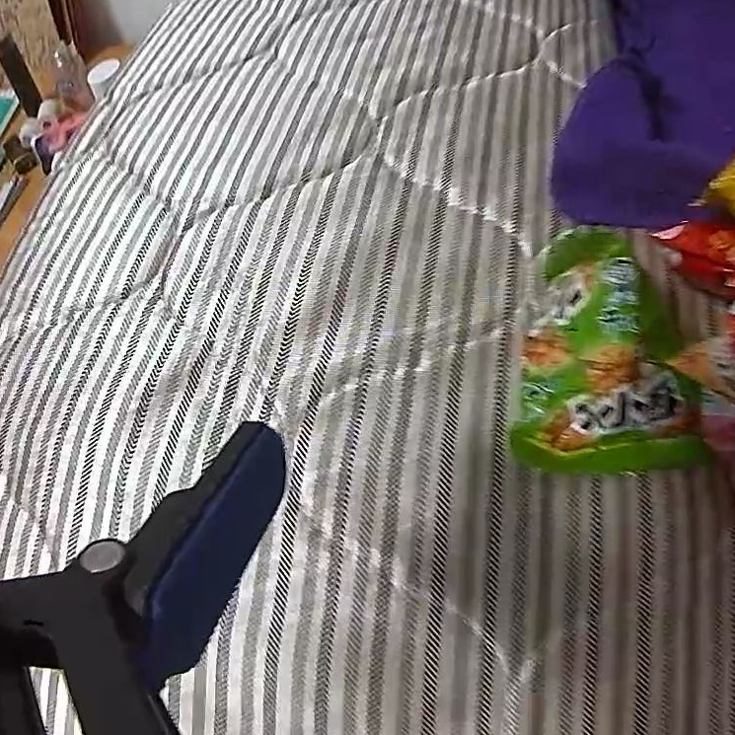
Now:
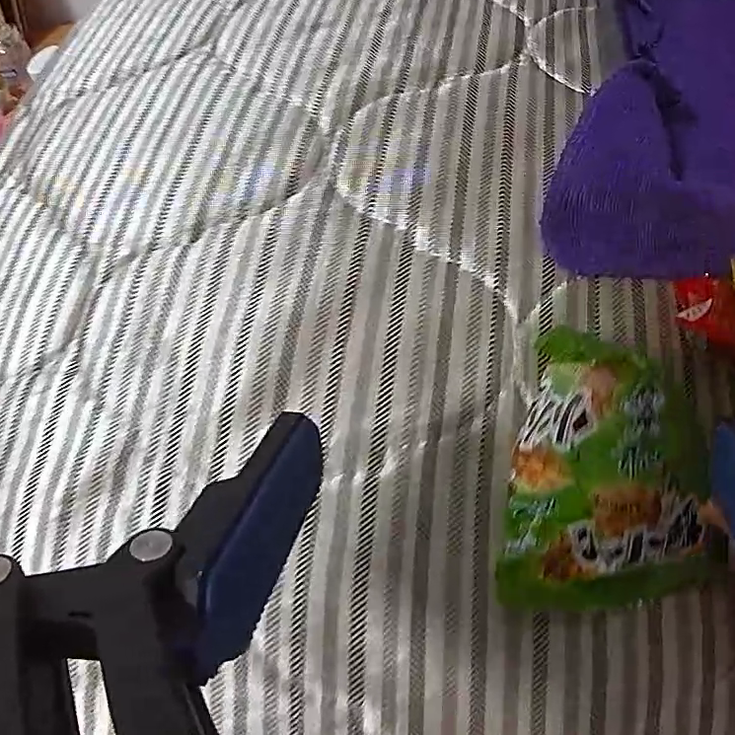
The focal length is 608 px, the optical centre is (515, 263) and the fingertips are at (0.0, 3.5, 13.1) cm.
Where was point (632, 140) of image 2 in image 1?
[619, 116]
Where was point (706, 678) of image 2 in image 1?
[693, 551]
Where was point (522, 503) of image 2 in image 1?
[532, 385]
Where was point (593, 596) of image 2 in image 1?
[592, 463]
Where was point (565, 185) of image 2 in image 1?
[564, 150]
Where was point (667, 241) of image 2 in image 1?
[648, 190]
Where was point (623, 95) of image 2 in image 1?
[611, 82]
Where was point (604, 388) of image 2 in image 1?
[591, 267]
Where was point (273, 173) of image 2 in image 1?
[331, 148]
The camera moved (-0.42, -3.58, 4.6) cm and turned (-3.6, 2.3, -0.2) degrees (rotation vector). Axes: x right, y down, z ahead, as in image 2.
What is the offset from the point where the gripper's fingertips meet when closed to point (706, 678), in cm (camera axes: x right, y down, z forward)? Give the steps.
Same point in image 1: (693, 551)
Lens distortion: too large to triangulate
Estimated depth ≈ 13.6 cm
Right of the camera ≈ 5.4 cm
Down from the camera ≈ 11.7 cm
Offset = (right, down, depth) - fingertips = (5.4, 11.7, 13.6) - (0.0, 3.5, 13.1) = (5.4, 8.2, 0.5) cm
Is that point where the fingertips would close? no
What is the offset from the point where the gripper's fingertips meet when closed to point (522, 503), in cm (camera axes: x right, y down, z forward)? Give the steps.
Same point in image 1: (532, 385)
Lens distortion: too large to triangulate
Estimated depth ≈ 14.5 cm
Right of the camera ≈ 0.2 cm
Down from the camera ≈ 6.1 cm
Offset = (right, down, depth) - fingertips = (0.2, 6.1, 14.5) - (0.0, 3.5, 13.1) = (0.2, 2.6, 1.4) cm
Is that point where the fingertips would close? no
